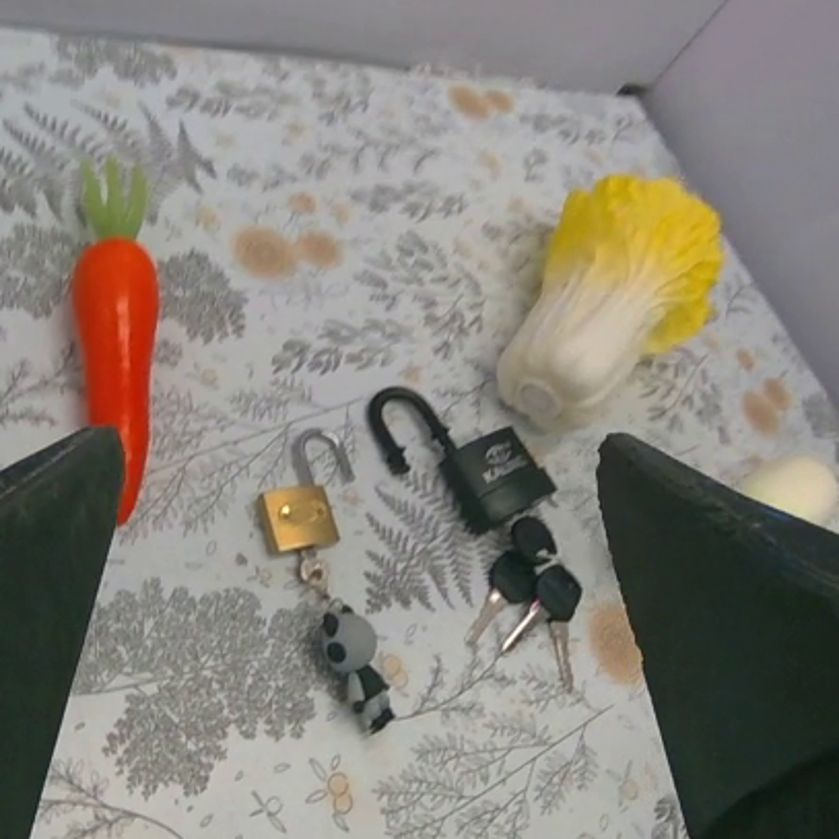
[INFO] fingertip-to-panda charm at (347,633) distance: 10.0 in
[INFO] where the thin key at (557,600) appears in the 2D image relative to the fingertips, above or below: below
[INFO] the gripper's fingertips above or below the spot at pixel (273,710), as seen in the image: above
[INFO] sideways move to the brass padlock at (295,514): 1.4 in to the left
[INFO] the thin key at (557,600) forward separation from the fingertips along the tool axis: 3.9 in
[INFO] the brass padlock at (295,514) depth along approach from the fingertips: 4.6 in
